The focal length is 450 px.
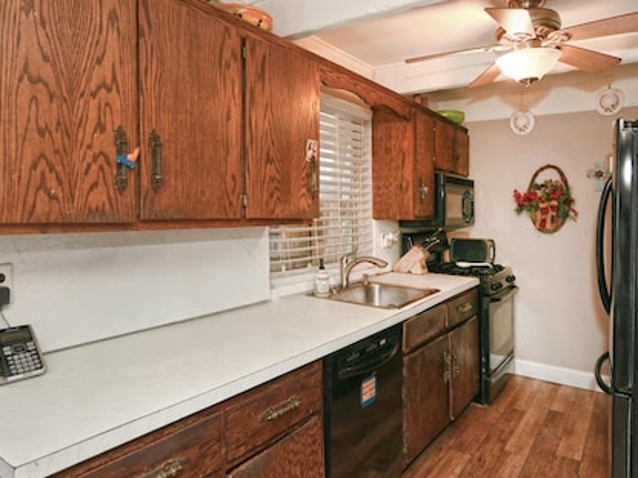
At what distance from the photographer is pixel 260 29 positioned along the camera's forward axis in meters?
1.82

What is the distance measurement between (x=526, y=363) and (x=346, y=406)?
2.58 m

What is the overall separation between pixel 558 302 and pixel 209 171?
10.2 ft

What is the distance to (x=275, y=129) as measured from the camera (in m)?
1.92

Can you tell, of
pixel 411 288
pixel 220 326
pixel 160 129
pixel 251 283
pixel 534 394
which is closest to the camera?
pixel 160 129

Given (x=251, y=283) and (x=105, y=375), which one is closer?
(x=105, y=375)

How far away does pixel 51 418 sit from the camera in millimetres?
1103

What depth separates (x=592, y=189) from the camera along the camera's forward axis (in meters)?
3.34

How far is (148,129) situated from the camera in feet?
4.77

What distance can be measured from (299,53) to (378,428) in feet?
5.64

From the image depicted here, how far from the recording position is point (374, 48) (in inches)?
117

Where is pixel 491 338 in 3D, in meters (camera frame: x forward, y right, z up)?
(3.20, 1.23, -0.71)

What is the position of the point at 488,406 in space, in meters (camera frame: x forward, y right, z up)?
(3.19, 1.19, -1.17)

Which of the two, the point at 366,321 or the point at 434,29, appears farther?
the point at 434,29

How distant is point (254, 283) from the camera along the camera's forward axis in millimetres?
2290

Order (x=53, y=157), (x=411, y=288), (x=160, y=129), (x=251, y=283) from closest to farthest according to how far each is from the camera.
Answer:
(x=53, y=157)
(x=160, y=129)
(x=251, y=283)
(x=411, y=288)

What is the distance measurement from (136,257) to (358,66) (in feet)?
7.32

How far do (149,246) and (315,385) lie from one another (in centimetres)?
85

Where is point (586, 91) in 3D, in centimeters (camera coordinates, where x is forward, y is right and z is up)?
(330, 205, 113)

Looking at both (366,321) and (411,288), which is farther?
(411,288)

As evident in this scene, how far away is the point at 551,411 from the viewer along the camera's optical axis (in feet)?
10.2

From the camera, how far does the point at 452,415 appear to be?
9.09 ft

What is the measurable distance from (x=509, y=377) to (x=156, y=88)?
3496 mm
